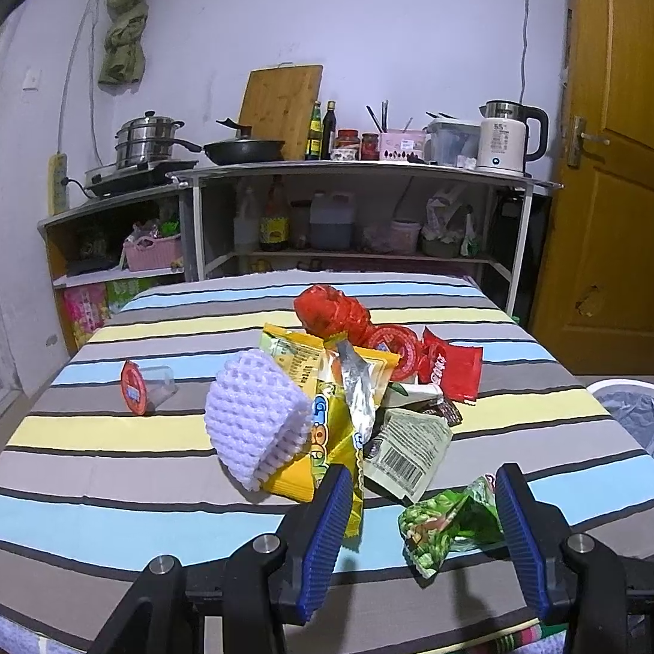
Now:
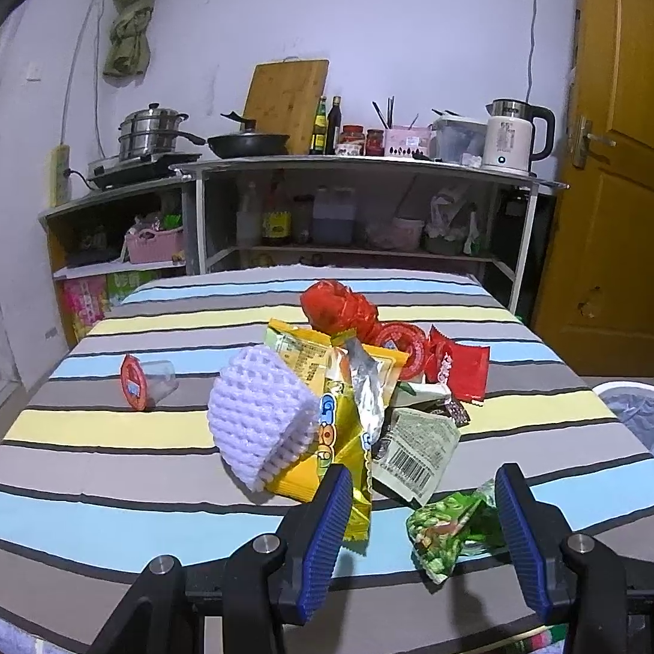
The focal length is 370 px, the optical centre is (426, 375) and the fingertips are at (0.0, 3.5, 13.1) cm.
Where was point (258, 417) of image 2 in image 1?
[253, 418]
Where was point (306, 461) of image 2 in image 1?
[301, 461]
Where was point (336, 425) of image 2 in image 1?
[328, 425]
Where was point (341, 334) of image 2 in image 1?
[333, 337]
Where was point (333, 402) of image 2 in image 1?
[325, 403]
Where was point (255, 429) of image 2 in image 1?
[251, 430]
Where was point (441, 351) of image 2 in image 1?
[434, 353]
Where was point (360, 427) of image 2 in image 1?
[351, 427]
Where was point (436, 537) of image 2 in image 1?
[425, 533]
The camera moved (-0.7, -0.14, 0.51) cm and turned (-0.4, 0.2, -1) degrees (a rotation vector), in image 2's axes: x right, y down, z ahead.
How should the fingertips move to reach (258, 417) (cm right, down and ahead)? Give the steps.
Match in image 1: (253, 418)
Lens distortion: too large to triangulate
Depth ~ 18.0 cm
Right of the camera ~ -8.9 cm
Down from the camera ~ 2.2 cm
From the fingertips = (right, down, depth) - fingertips = (-8.9, 2.2, 18.0) - (0.0, 3.5, 13.1) = (-8.9, -1.3, 4.9) cm
Is that point where the fingertips would close? no
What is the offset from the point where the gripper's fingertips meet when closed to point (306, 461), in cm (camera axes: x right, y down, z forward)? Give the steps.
Match in image 1: (301, 461)
Lens distortion: small
Without the rotation = (301, 461) rotated by (0.4, -0.2, 1) degrees = (298, 456)
Parallax in x = 298 - 306 = -8 px, too small to triangulate
Depth ~ 20.1 cm
Right of the camera ~ -6.9 cm
Down from the camera ~ 5.0 cm
From the fingertips = (right, down, depth) - fingertips = (-6.9, 5.0, 20.1) - (0.0, 3.5, 13.1) = (-6.9, 1.5, 7.0) cm
Is that point where the fingertips would close? no
